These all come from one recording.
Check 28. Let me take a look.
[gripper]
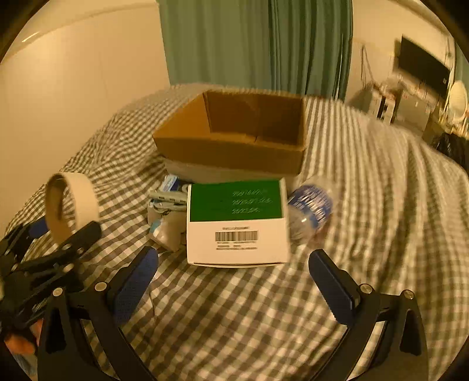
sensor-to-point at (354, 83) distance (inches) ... 53.9
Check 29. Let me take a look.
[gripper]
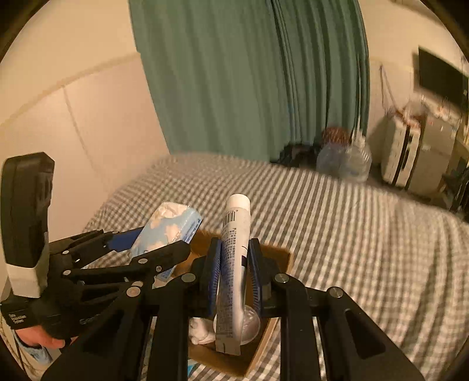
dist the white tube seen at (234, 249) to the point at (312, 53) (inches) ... 82.8
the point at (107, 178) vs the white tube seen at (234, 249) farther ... point at (107, 178)
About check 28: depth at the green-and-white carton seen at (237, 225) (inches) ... 5.9
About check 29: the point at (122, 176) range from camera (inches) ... 23.1
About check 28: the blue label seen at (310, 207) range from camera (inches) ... 8.0
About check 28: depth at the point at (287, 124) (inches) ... 13.5
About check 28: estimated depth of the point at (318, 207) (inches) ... 8.1
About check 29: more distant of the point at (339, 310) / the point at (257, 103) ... point at (257, 103)
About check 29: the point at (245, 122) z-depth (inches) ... 47.5
